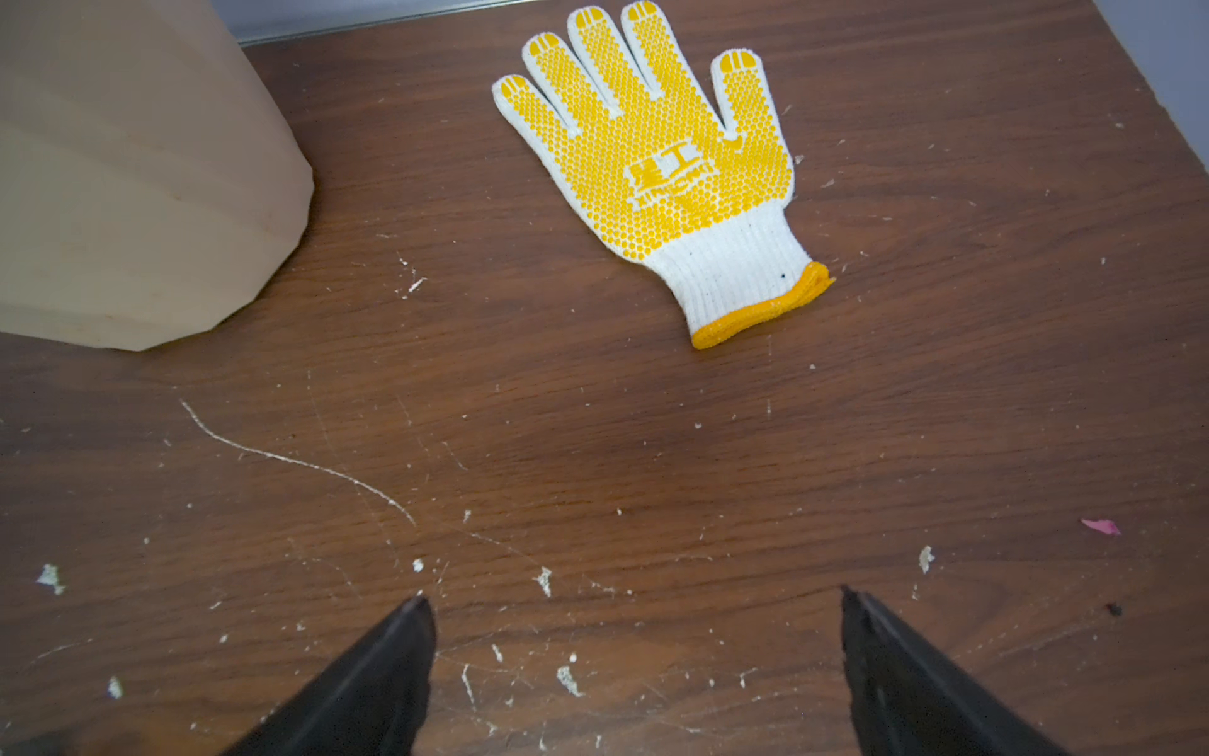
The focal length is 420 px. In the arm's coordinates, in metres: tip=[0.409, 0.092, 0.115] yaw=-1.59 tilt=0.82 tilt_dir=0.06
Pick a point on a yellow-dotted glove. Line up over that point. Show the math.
Yellow-dotted glove: at (653, 150)
Where the gripper would land: (642, 587)
Gap right in the image ≈ 0.008 m
Gap up in the image ≈ 0.211 m
Image right, in the arm's axes = (cos(yaw), sin(yaw)) = (cos(-1.59), sin(-1.59)) = (-0.019, -1.000)
Image up, in the arm's axes = (-sin(yaw), cos(yaw)) = (1.000, -0.019)
Move = gap right * image right + gap up * image up = 0.008 * (-0.019, -1.000) + 0.211 * (1.000, -0.019) = (0.211, -0.012) m
Goal = tip + move = (0.409, 0.092) + (0.211, -0.012) = (0.620, 0.080) m
Length of the move = sqrt(0.211^2 + (-0.012)^2) = 0.211 m
Lined up before the move (within 0.02 m)? 0.211 >= 0.02, so no
